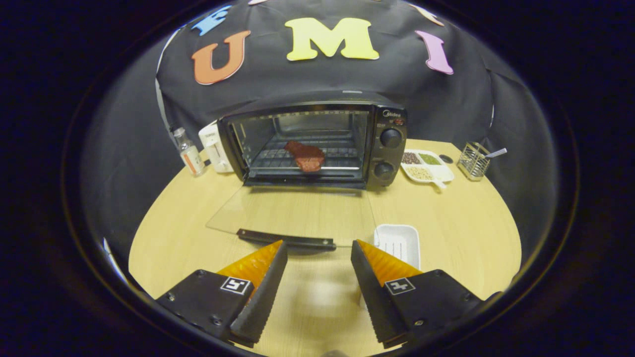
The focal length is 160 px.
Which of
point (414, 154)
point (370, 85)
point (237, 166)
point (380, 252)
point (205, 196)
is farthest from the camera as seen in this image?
point (370, 85)

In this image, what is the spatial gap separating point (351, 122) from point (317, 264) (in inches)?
16.60

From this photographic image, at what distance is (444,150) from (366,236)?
0.515 m

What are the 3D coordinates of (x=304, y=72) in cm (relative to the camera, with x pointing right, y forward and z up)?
(-6.4, 45.8, 46.6)

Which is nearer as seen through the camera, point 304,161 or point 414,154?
point 304,161

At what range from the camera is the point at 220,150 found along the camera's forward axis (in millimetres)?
348

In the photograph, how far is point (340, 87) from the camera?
1.625 feet

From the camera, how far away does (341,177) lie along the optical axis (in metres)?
0.311

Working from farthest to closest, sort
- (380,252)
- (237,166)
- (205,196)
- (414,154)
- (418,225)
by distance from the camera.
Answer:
(414,154), (205,196), (237,166), (418,225), (380,252)

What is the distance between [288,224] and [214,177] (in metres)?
0.320

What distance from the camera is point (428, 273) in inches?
2.56

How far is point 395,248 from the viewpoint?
0.201 m

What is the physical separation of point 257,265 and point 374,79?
68.2cm

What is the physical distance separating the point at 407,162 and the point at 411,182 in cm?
7.5

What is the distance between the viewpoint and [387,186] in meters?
0.318

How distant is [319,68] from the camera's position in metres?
0.446

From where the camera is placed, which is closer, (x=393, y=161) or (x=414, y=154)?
(x=393, y=161)

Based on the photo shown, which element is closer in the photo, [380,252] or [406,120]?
[380,252]

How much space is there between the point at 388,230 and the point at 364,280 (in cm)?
13.1

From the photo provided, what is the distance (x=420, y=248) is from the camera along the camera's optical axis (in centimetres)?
19.8

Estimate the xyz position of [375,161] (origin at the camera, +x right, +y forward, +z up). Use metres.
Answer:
(0.093, 0.267, 0.040)

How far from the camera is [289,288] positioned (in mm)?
168

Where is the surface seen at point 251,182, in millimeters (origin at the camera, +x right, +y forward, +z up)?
(-153, 325, -2)
